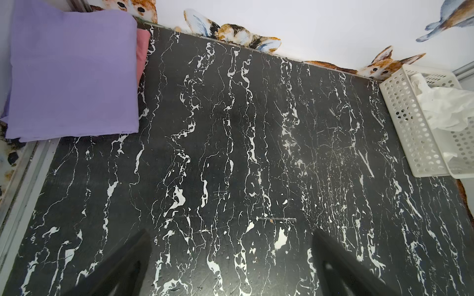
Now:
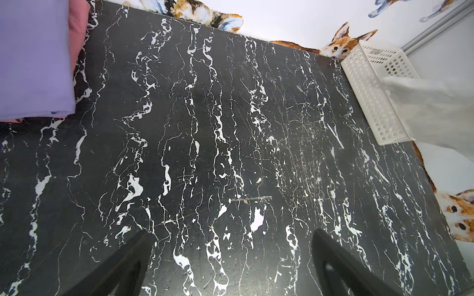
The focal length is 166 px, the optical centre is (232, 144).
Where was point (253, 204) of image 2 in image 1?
[278, 224]
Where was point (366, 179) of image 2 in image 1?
[396, 212]
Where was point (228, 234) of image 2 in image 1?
[254, 249]
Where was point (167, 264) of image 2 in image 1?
[202, 267]
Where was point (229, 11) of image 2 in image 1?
[269, 35]
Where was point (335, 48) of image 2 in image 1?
[375, 69]
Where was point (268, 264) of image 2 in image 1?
[288, 281]
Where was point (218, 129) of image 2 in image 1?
[251, 150]
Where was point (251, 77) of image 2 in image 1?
[284, 100]
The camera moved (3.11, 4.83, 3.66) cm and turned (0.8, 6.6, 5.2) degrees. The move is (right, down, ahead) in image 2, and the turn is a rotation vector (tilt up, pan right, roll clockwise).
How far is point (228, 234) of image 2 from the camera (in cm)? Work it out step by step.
Match in image 1: (254, 249)
Lens distortion: small, but non-square pixels can throw off triangulation
Depth ≈ 30.5 cm
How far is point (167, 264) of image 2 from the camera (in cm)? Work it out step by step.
Match in image 1: (202, 267)
Lens distortion: small, but non-square pixels can throw off triangulation
Depth ≈ 26.4 cm
